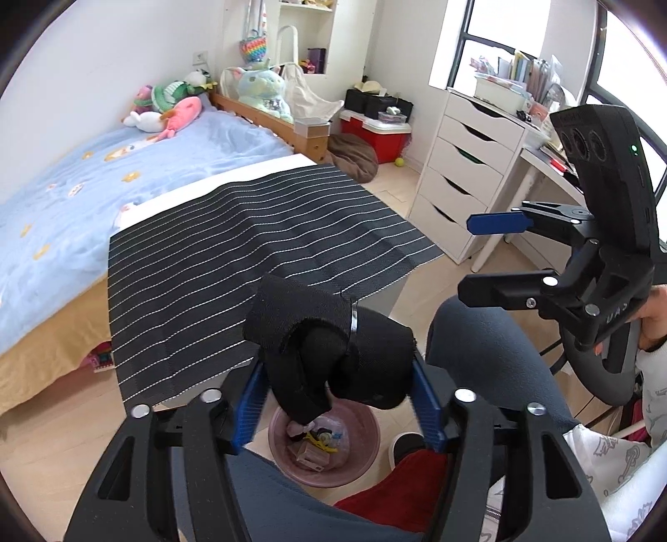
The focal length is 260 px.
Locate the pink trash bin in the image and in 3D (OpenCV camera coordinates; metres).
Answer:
(367, 463), at (0.058, 0.338, 0.392)

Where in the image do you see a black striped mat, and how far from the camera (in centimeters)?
[249,249], 30.1 centimeters

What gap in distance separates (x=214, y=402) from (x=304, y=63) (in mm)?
1777

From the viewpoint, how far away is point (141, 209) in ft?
1.118

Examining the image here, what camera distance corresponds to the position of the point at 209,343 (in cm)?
21.9

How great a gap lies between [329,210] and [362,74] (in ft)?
5.599

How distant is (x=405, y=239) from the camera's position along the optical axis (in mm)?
352

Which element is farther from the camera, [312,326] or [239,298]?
[239,298]

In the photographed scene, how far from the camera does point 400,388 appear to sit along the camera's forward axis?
0.302 ft

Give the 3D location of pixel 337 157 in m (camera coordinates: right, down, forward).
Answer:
(0.005, -0.737, 1.387)

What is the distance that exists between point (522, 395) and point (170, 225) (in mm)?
512

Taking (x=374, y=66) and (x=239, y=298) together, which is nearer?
(x=239, y=298)

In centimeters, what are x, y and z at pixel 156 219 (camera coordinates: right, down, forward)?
(-28.5, -10.1, 32.6)

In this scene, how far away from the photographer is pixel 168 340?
212mm

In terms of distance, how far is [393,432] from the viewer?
61.1cm

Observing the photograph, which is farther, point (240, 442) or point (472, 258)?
point (472, 258)

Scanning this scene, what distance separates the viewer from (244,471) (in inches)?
7.45

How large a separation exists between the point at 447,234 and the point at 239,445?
1.168 meters

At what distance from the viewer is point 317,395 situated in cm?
8.7
